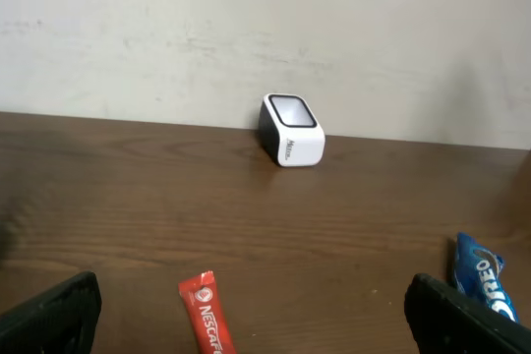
[request] lateral delta fingertips to the red stick at (197, 289)
Answer in cm. Reply in plain English.
[reply] The side offset from the fingertips to the red stick at (197, 289) works out to 4.8 cm to the left.
[request] How much more forward travel do the fingers need to be level with the red stick at (197, 289), in cm? Reply in plain English.
[reply] The forward offset of the red stick at (197, 289) from the gripper's fingertips along the approach axis is 14.2 cm.
[request] How far back from the lens is the blue packet, in cm? Reply in plain English.
[reply] From the viewpoint of this photo, the blue packet is 32.6 cm away.
[request] The blue packet, left or right of the fingertips, and how much, in cm? Reply in plain English.
[reply] The left/right displacement of the blue packet relative to the tool tip is 23.6 cm to the right.
